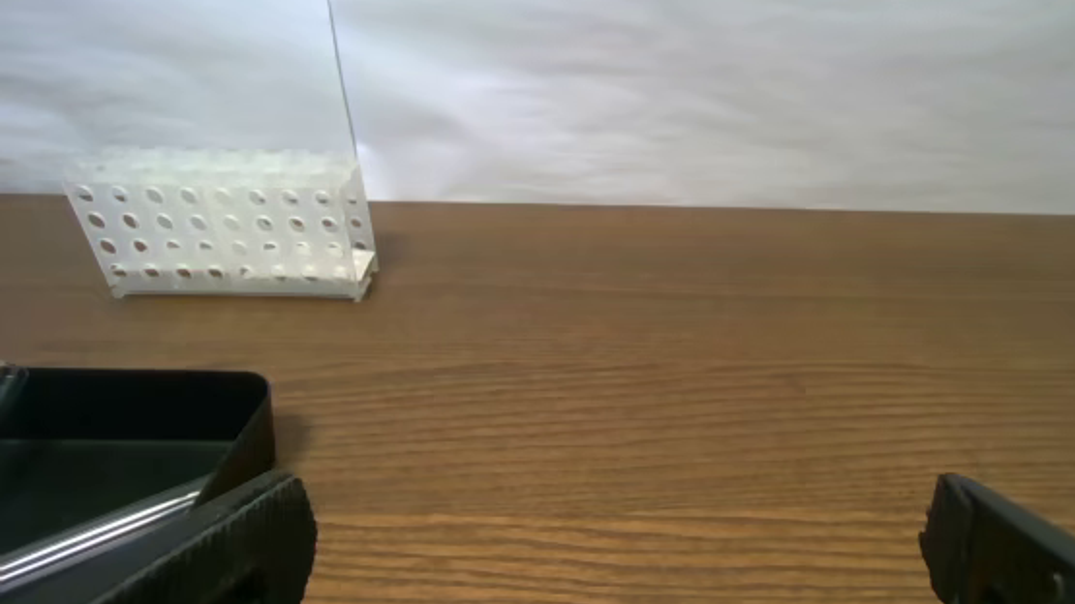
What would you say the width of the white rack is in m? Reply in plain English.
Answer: The real-world width of the white rack is close to 0.101 m.
